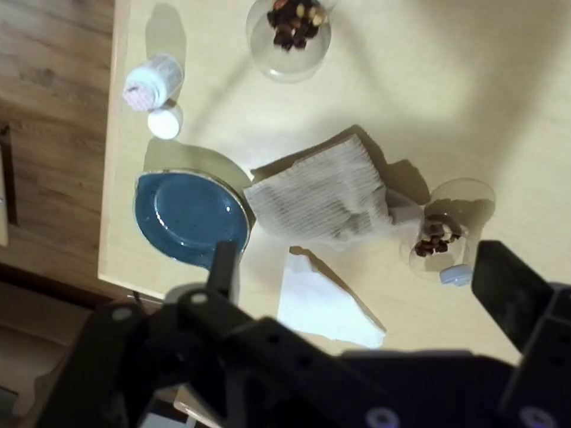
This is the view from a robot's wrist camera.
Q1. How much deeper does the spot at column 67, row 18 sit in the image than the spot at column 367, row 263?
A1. about 22.2 in

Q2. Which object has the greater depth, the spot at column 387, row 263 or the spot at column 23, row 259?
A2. the spot at column 23, row 259

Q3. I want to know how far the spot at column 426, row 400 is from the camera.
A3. about 3.3 in

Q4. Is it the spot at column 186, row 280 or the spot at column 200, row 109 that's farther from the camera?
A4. the spot at column 186, row 280

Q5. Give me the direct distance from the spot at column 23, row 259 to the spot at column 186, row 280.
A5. about 58.3 in

